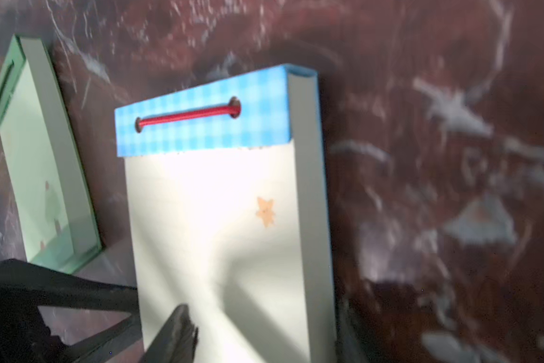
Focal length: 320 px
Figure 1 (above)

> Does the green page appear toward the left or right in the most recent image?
left
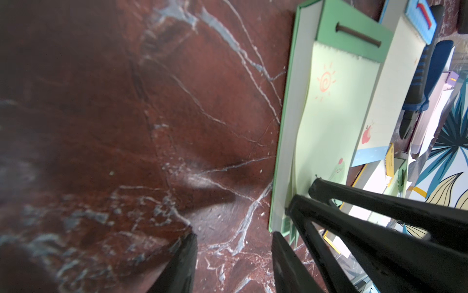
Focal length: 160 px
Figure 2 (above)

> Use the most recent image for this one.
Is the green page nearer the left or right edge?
right
